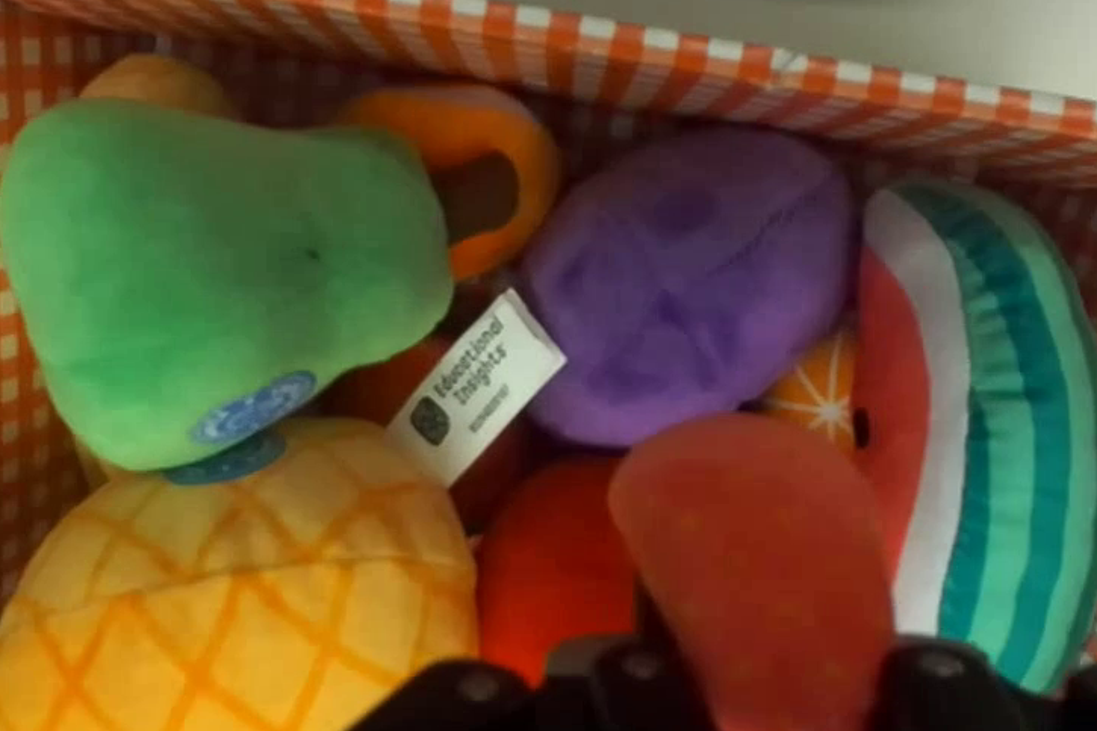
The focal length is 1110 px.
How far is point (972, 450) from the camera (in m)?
0.20
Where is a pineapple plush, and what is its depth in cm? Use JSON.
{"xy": [245, 589], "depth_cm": 20.1}
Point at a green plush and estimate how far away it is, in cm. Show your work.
Pixel: (226, 253)
Opposite edges: (23, 318), (429, 180)
Size in the image = √((429 - 23)² + (318 - 180)²) = 429 px
Real size ≈ 7.9 cm
Distance from the camera = focal length × real size / size in the image = 1110 × 7.9 / 429 = 20.4 cm
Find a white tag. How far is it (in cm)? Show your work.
Pixel: (501, 362)
Opposite edges: (445, 357), (511, 419)
Size in the image = √((511 - 445)² + (419 - 357)²) = 91 px
Real size ≈ 2.0 cm
Distance from the camera = focal length × real size / size in the image = 1110 × 2.0 / 91 = 24.4 cm
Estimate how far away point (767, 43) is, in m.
0.27
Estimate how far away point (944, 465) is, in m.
0.21
